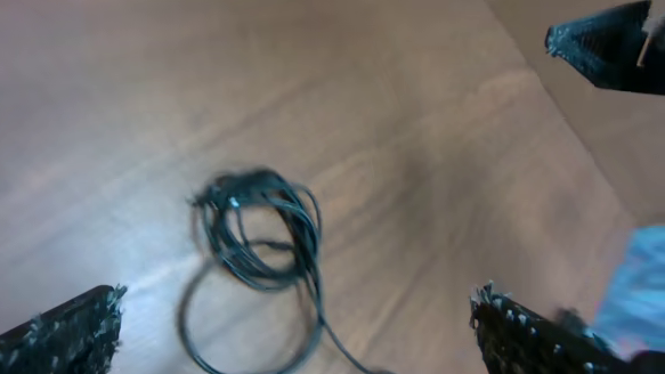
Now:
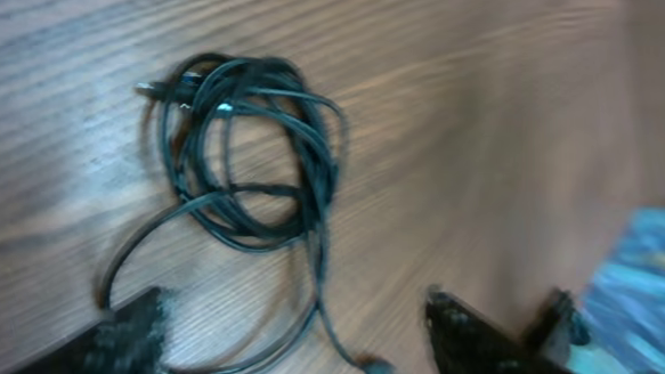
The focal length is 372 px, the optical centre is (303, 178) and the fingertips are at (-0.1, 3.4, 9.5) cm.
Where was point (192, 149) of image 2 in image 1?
[221, 228]
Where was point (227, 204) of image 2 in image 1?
[246, 254]
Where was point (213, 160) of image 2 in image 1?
[234, 231]
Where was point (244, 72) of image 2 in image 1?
[245, 180]
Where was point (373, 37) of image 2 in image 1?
[325, 142]
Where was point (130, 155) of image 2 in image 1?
[186, 236]
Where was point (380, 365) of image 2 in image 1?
out of view
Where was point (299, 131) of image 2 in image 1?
[287, 209]
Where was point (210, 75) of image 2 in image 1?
[226, 186]
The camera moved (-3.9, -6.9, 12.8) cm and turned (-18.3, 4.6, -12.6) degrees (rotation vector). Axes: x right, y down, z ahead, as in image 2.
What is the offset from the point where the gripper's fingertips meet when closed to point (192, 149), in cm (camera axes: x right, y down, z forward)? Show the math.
Match in image 1: (221, 228)
Lens distortion: small
With the camera's turn undone = (221, 228) rotated by (18.3, -4.6, 12.6) degrees = (191, 85)
Disparity in y = 85 - 149 = -64 px
Pixels from centre = 85 - 178 = -93 px
Depth = (focal length · move down - pixels from centre · move ahead) / disparity = (372 · (-6.9) - (-93) · 12.8) / (-64) = (-2566.8 - (-1190.4)) / (-64) = -1376.4 / (-64) = 21.5 cm
Right of the camera = (x - centre x) · depth / focal length = (192 - 303) · 21.5 / 372 = -6.4 cm
Down from the camera = (y - centre y) · depth / focal length = (149 - 178) · 21.5 / 372 = -1.7 cm
Offset = (right, down, depth) - fingertips = (-6.4, -1.7, 21.5) - (-0.1, 3.4, 9.5) = (-6.3, -5.1, 12.0) cm
Between the fingers? no
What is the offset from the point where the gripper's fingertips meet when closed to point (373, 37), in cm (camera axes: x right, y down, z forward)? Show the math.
Match in image 1: (325, 142)
Lens distortion: small
With the camera's turn undone = (325, 142) rotated by (18.3, -4.6, 12.6) degrees = (317, 18)
Disparity in x = 317 - 373 = -56 px
Pixels from centre = 317 - 303 = 14 px
Depth = (focal length · move right - pixels from centre · move ahead) / disparity = (372 · (-3.9) - 14 · 12.8) / (-56) = (-1450.8 - 179.2) / (-56) = -1630 / (-56) = 29.1 cm
Right of the camera ≈ 5.5 cm
Down from the camera ≈ -11.2 cm
Offset = (right, down, depth) - fingertips = (5.5, -11.2, 29.1) - (-0.1, 3.4, 9.5) = (5.6, -14.6, 19.6) cm
Between the fingers? no
